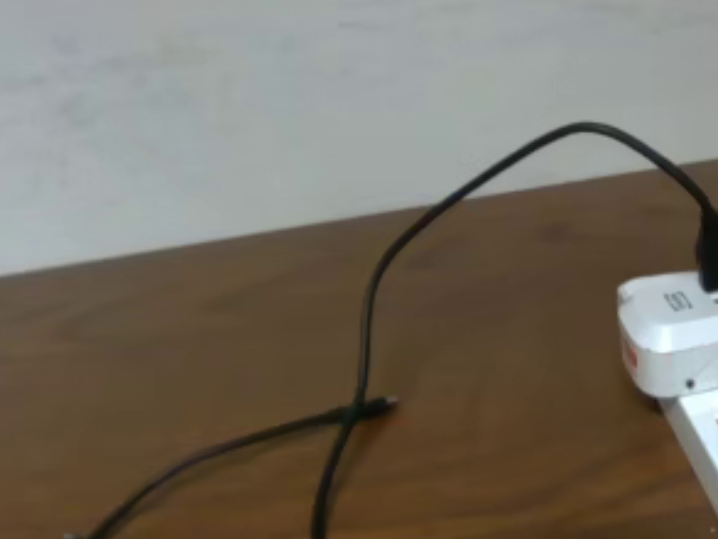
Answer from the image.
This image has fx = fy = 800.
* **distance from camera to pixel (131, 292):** 0.58 meters
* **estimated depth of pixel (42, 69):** 0.58 meters
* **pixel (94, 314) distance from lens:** 0.56 meters
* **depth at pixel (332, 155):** 0.60 meters
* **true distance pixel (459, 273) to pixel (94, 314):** 0.25 meters
